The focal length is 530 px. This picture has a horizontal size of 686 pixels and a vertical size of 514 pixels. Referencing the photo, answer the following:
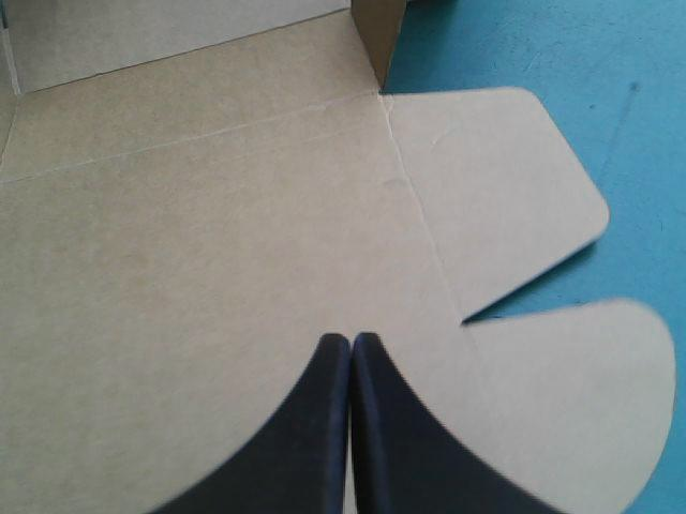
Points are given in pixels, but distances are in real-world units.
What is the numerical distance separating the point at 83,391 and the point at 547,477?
0.732ft

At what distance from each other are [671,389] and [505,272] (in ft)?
0.30

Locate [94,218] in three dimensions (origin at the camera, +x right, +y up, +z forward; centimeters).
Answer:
(-15.4, 0.8, 33.2)

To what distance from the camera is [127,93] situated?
0.40 metres

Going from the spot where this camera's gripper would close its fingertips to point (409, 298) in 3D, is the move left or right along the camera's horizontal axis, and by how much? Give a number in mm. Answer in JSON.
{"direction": "right", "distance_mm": 35}

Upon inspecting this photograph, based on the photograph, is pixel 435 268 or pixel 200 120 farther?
pixel 200 120

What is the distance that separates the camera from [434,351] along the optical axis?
0.27 metres

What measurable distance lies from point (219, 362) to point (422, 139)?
19.4cm

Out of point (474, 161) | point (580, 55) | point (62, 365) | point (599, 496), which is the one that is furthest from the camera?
point (580, 55)

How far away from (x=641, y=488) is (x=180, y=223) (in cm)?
27.3

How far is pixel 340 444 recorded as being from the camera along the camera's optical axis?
0.253ft

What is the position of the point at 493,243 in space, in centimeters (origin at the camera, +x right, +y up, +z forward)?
(8.7, -0.6, 30.4)

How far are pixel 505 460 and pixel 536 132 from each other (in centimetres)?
21.5

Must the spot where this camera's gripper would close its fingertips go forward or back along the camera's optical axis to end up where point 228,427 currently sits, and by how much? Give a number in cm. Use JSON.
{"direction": "forward", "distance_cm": 13.0}

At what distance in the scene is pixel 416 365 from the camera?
0.864 ft

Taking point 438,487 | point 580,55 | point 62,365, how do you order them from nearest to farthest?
1. point 438,487
2. point 62,365
3. point 580,55

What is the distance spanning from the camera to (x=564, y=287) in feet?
0.94

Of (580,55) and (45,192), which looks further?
(580,55)

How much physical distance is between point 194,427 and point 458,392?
12.7 centimetres

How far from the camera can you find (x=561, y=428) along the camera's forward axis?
242mm

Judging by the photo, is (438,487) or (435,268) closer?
(438,487)

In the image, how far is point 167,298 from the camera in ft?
0.97

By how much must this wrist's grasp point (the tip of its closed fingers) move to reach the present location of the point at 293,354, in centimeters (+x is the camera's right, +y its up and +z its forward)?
(-2.6, -3.1, 14.9)

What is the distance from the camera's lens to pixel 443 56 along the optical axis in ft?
1.35

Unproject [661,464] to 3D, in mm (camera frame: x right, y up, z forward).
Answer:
(140, -102, 234)

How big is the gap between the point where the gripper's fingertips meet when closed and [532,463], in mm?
155

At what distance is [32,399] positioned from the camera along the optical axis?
26.8 centimetres
